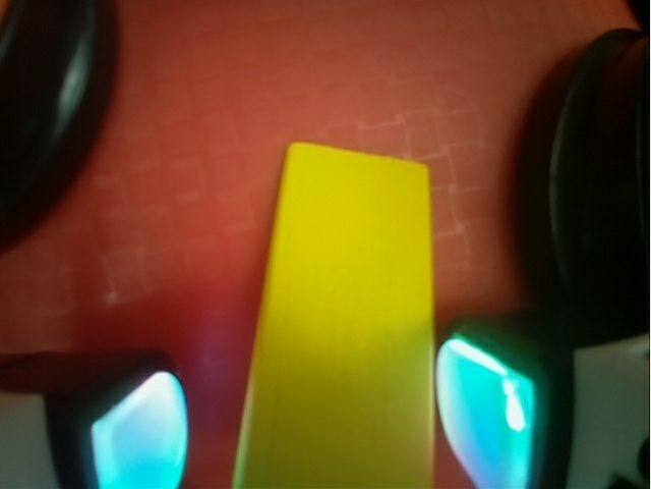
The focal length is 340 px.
[request] What's the distance from my viewpoint to the point at 526,257?
[reply] About 6.8 centimetres.
[request] For this image, determine the depth of the point at 40,263.
[reply] About 6.3 centimetres.
[request] Under 10 centimetres from the camera, the point at 447,147? Yes or no?
[reply] Yes.
[request] Say how far the point at 342,137 is from the point at 348,34.
[reply] About 2.2 centimetres.
[request] The point at 239,284 and the point at 447,147: distance?
[reply] About 5.1 centimetres.
